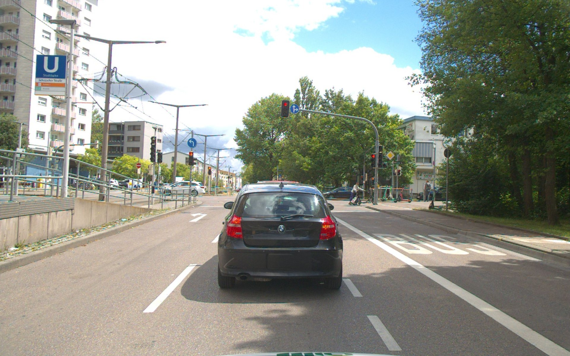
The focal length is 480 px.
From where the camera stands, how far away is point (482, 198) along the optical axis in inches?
857

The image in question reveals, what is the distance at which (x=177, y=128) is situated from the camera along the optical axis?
53868mm

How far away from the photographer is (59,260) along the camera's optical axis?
8.57 meters

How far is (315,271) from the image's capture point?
19.5ft

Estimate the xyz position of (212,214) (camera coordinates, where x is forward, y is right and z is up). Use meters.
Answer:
(20.53, -3.30, -1.61)

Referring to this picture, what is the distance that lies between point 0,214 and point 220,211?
14764mm

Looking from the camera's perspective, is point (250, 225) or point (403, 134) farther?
point (403, 134)

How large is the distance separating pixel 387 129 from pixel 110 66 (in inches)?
1393

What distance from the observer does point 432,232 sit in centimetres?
1476

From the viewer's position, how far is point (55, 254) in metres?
9.02

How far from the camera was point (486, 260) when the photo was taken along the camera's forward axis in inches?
367

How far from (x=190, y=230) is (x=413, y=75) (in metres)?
9.90

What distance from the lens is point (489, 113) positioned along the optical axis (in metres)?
18.4

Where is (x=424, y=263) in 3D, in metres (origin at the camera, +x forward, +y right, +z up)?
(9.01, 2.54, -1.58)

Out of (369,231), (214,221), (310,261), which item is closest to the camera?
(310,261)

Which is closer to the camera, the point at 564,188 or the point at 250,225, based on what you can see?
the point at 250,225

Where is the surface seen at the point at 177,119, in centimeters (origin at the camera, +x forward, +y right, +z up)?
(5393, -1258, 602)

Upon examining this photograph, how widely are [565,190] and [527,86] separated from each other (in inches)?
344

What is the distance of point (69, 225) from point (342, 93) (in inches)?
2538

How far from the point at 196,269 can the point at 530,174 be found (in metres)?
17.6

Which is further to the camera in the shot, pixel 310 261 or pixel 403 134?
pixel 403 134

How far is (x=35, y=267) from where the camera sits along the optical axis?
313 inches

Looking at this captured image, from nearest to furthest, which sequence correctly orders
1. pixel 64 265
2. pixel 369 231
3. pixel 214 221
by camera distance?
1. pixel 64 265
2. pixel 369 231
3. pixel 214 221
